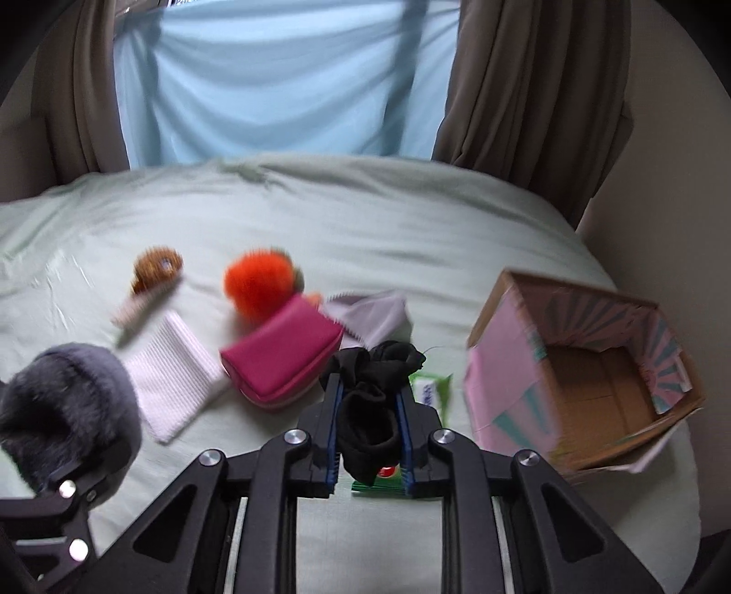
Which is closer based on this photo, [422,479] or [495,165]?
[422,479]

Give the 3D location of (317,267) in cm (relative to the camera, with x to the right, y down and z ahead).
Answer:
(-6.1, -5.7, 35.0)

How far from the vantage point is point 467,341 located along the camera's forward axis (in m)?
0.296

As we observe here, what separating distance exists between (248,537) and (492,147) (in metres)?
0.840

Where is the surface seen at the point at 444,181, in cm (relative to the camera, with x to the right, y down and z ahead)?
(17.0, -28.4, 54.5)

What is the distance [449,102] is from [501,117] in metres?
0.142

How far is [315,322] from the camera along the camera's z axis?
24.3 centimetres

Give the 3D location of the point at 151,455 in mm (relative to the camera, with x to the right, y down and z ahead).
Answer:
(-181, 121, 163)

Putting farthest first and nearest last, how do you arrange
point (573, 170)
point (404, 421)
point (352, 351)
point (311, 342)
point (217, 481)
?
point (573, 170)
point (311, 342)
point (352, 351)
point (404, 421)
point (217, 481)

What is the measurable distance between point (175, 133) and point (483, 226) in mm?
1080

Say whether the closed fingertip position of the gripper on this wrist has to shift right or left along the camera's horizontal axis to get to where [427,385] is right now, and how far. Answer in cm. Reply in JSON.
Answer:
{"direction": "right", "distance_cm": 5.1}

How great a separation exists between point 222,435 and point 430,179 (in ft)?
1.900

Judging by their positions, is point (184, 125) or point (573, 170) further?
point (184, 125)

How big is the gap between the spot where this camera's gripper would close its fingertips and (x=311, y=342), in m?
0.112

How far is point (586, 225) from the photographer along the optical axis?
0.667m

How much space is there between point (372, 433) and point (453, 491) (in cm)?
4.1

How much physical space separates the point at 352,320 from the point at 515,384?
165 mm

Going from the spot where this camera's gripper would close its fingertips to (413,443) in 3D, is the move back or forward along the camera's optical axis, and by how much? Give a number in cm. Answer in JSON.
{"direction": "back", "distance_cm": 5.2}

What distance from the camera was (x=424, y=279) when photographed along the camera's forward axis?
14.00 inches

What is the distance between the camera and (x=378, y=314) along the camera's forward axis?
267 millimetres

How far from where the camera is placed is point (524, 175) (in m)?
0.696

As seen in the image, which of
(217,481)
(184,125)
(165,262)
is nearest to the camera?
(217,481)

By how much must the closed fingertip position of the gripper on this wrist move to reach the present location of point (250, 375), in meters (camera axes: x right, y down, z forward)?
(-0.090, 0.012, 0.071)

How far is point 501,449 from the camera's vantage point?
0.180m

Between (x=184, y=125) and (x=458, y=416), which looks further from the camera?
(x=184, y=125)

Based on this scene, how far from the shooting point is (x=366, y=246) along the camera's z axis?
0.393m

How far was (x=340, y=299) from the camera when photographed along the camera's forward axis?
0.310 m
